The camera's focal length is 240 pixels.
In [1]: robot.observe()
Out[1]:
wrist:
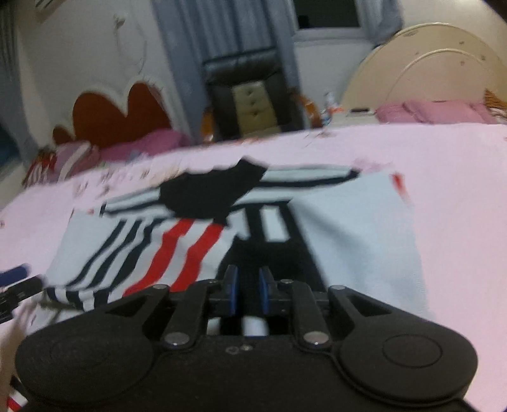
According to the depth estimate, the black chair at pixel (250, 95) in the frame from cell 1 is 46.3 inches from the camera.
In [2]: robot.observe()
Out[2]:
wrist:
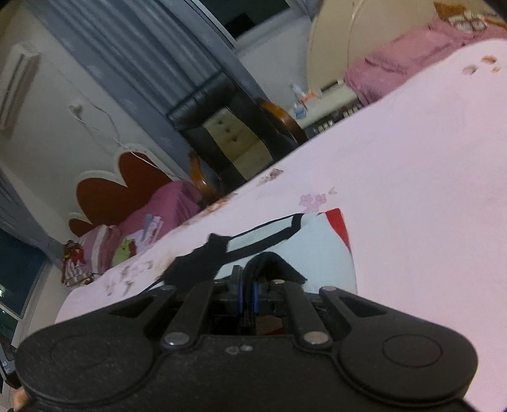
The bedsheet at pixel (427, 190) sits 8.0 inches from the camera.
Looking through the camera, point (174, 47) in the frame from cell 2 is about 42.1 inches away.
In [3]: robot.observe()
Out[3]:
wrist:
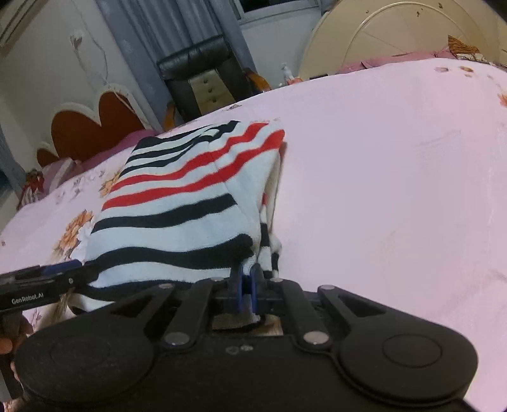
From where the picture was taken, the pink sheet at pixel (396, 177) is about 7.5 inches away.
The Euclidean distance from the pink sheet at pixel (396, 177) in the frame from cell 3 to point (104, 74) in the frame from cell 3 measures 75.9 inches.
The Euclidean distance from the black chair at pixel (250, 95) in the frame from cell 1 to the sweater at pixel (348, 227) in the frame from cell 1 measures 46.7 inches.
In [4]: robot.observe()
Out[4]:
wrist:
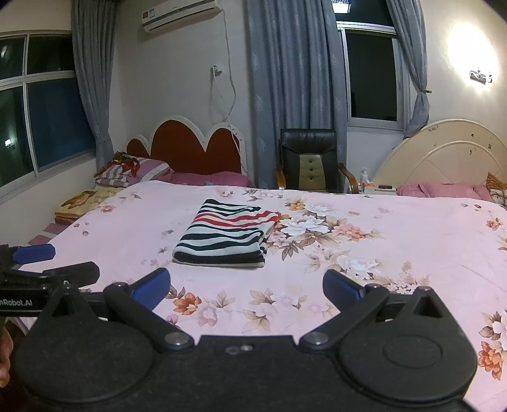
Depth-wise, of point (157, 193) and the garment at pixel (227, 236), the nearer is the garment at pixel (227, 236).
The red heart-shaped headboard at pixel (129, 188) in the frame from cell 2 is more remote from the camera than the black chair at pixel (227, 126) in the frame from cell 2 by 18.4 inches.
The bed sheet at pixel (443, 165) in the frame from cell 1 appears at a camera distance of 10.0 inches.
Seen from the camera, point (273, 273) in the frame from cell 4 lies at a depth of 20.3 inches.
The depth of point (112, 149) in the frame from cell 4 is 85.7 inches.
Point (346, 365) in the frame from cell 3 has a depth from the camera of 1.8 inches.
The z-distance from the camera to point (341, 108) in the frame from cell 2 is 45.6 inches.
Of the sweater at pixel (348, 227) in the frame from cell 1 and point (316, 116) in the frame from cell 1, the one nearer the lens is the sweater at pixel (348, 227) in the frame from cell 1.
